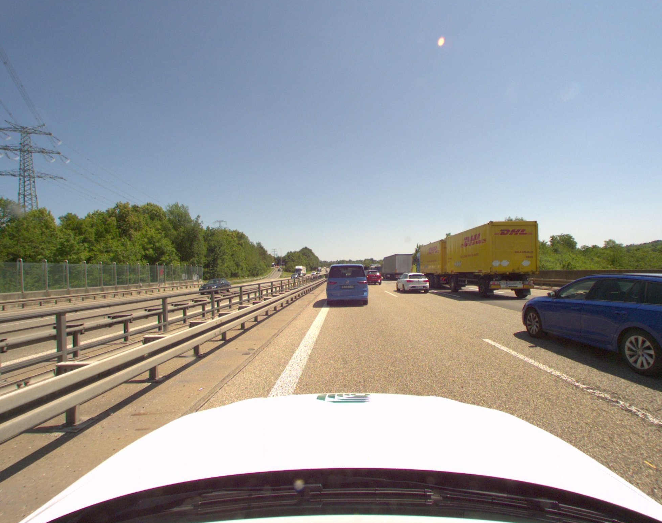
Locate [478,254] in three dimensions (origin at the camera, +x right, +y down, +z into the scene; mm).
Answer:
(8358, -370, 18401)

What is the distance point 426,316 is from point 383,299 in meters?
6.57

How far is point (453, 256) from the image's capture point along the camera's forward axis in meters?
22.9

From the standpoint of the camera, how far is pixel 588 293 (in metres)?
6.10

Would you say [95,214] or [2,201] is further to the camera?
[95,214]

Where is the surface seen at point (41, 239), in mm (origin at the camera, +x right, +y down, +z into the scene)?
(-39546, -2895, 45900)

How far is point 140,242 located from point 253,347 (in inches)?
2041

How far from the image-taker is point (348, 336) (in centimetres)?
775

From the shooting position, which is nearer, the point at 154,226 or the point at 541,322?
the point at 541,322

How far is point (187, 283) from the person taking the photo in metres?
50.8

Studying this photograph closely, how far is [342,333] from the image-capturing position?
26.7 ft

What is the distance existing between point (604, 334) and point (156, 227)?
59.0 metres

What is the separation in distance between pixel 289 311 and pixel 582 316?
354 inches

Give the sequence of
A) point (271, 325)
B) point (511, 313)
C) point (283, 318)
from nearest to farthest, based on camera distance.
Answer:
1. point (271, 325)
2. point (283, 318)
3. point (511, 313)

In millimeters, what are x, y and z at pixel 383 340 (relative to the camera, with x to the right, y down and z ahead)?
(1182, 1748, 7275)

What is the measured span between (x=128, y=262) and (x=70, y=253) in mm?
6092

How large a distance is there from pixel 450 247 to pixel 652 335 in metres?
19.4

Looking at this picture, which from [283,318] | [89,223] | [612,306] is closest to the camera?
[612,306]

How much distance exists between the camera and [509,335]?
7.48m

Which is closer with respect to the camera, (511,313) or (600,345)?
(600,345)

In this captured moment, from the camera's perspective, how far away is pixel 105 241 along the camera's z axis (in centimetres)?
5119

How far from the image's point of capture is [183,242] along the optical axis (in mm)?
54987

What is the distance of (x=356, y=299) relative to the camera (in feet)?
45.7
